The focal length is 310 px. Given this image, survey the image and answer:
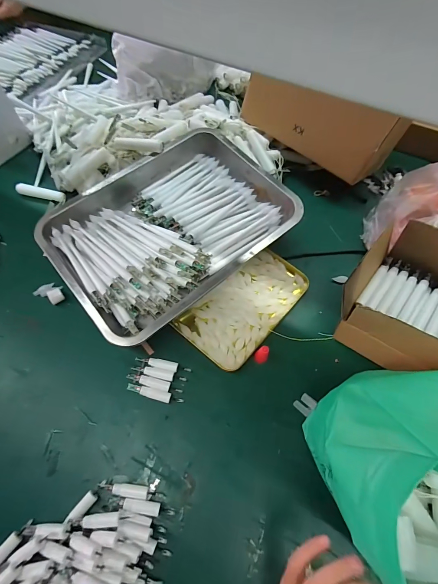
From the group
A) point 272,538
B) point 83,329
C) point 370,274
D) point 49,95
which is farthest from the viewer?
point 49,95

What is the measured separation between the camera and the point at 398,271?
433mm

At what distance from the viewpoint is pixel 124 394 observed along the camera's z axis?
0.413 metres

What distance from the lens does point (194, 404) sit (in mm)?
410

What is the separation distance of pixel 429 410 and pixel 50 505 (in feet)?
1.361

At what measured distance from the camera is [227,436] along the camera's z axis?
39.8cm

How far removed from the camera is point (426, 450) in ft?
0.817

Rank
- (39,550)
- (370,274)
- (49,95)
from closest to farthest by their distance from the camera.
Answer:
(39,550), (370,274), (49,95)

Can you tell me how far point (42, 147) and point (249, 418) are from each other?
65.0 centimetres

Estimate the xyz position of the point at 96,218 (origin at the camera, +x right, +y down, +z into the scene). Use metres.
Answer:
(-0.203, -0.121, 0.510)

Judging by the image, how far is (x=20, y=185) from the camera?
580 mm

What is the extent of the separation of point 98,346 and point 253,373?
22.9 centimetres

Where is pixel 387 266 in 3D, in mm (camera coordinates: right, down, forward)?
(242, -36, 441)

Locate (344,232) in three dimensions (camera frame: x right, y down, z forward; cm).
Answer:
(22.6, -10.7, 55.3)

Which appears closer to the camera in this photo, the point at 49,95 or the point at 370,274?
the point at 370,274

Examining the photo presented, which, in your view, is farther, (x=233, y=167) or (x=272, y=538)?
(x=233, y=167)

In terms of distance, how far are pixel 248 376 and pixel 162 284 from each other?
0.176 meters

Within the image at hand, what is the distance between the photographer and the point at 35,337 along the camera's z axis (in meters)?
0.454

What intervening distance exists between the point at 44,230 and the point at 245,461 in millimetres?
441

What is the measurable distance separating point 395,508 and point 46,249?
1.625ft

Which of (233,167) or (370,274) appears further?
(233,167)

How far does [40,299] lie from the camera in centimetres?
48.2

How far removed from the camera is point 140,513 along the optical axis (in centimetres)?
34.3
